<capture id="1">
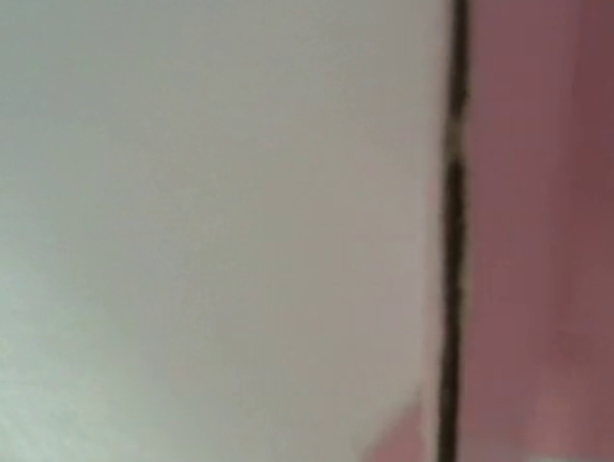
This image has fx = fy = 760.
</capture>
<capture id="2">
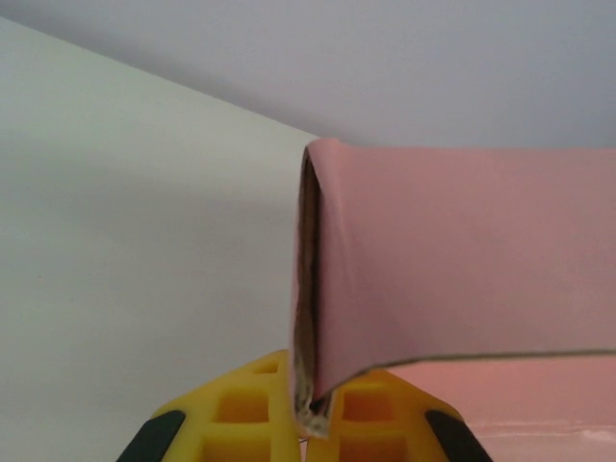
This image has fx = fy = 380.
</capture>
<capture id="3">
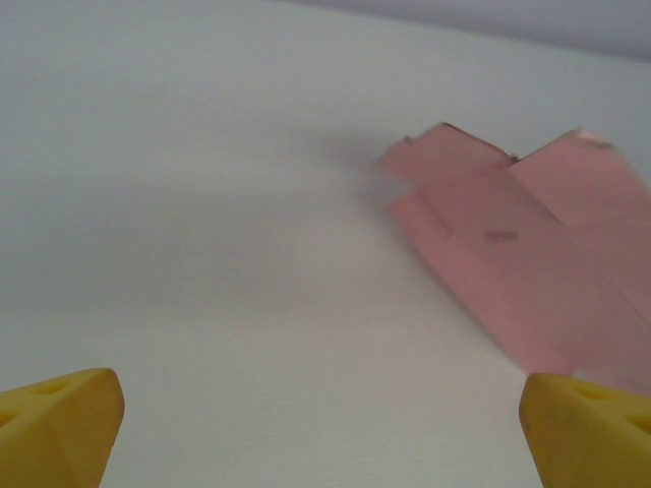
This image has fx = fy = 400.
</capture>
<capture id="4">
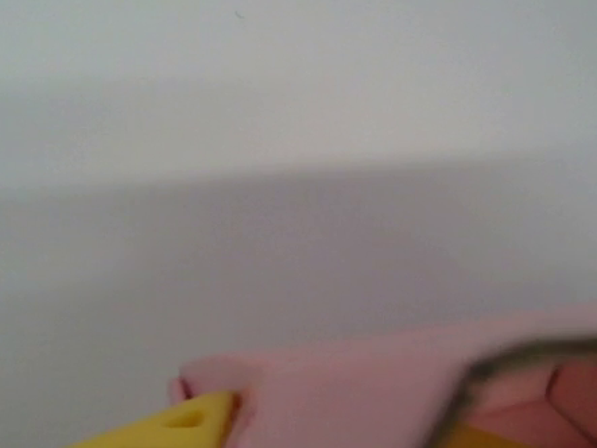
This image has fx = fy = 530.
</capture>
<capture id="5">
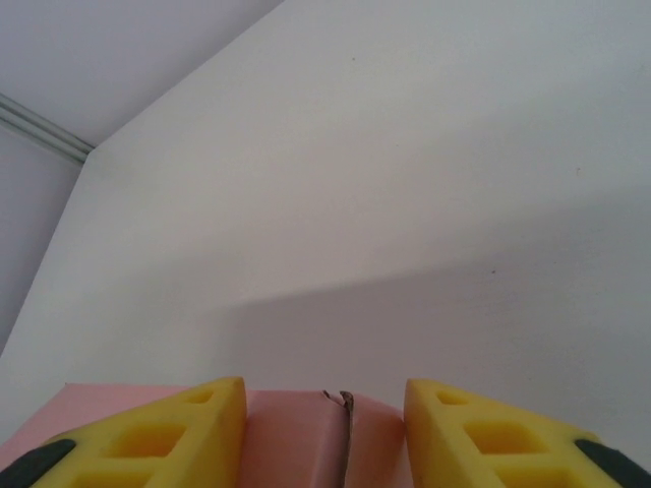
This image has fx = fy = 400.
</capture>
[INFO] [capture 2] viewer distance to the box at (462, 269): 0.058 m
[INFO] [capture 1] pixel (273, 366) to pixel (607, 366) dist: 0.093 m
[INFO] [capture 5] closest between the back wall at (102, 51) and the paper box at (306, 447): the paper box
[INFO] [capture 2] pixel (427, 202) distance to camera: 0.066 m
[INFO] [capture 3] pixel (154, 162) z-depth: 0.346 m
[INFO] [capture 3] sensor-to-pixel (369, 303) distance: 0.339 m
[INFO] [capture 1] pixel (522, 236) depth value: 0.198 m
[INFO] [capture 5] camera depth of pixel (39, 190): 0.681 m
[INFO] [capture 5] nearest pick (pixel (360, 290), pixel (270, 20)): pixel (360, 290)
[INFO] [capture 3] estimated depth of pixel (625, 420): 0.069 m
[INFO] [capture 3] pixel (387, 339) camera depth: 0.329 m
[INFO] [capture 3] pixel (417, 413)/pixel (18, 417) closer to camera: pixel (18, 417)
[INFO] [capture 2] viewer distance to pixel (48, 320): 0.239 m
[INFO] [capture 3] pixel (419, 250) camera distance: 0.366 m
